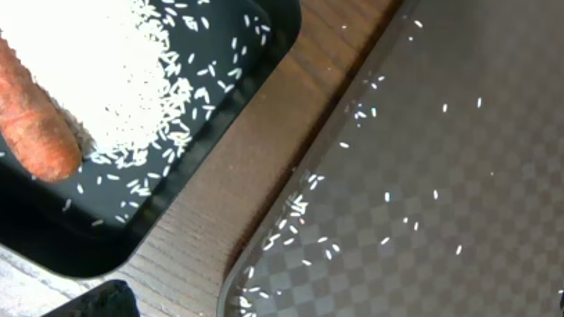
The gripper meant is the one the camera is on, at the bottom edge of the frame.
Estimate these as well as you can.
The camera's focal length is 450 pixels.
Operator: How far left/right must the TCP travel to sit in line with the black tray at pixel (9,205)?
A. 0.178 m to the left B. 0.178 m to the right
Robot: A. 0.178 m to the left
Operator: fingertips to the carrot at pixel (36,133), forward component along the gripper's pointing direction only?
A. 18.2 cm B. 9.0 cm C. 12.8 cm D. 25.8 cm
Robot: C. 12.8 cm
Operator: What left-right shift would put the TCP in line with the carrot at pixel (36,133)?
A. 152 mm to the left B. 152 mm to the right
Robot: A. 152 mm to the left
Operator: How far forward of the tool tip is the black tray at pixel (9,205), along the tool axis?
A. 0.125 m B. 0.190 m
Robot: A. 0.125 m
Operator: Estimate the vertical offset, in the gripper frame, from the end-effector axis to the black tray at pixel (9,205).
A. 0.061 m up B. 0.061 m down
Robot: B. 0.061 m down
